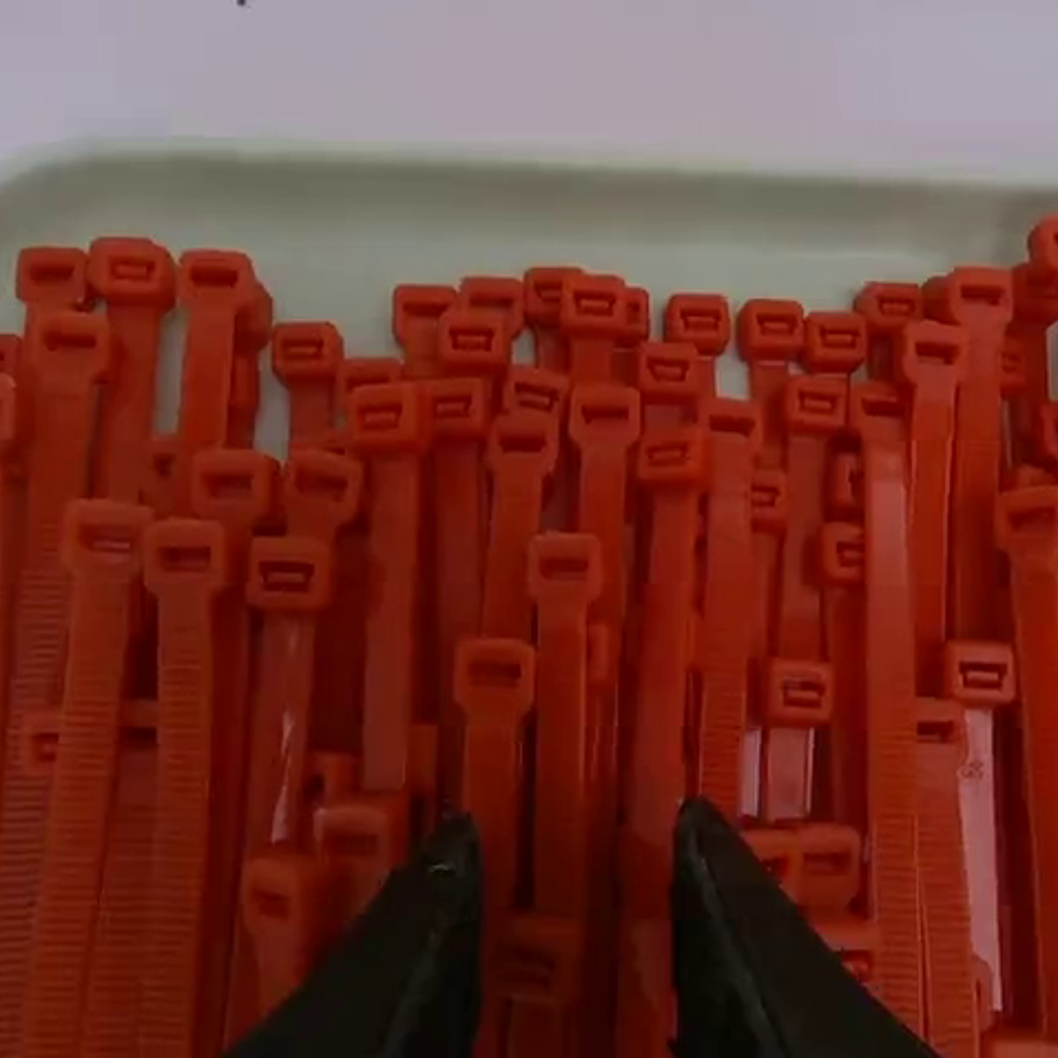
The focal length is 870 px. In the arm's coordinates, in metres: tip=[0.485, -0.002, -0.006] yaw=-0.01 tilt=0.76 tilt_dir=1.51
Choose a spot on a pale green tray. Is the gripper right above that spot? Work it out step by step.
Pale green tray: at (514, 209)
Spot straight below the gripper: (579, 851)
Error right in the image ≈ -0.008 m
Error up in the image ≈ 0.091 m
Image right, in the arm's axes = (cos(yaw), sin(yaw)) = (cos(-0.01), sin(-0.01)) = (1.000, -0.010)
Image up, in the arm's axes = (-sin(yaw), cos(yaw)) = (0.010, 1.000)
Move = error right × image right + error up × image up = -0.008 × (1.000, -0.010) + 0.091 × (0.010, 1.000) = (-0.007, 0.091) m
New position = tip + move = (0.485, -0.002) + (-0.007, 0.091) = (0.478, 0.089) m
Length of the move = √((-0.007)² + 0.091²) = 0.091 m
Lined up (within 0.02 m)? 0.091 ≥ 0.02, so no
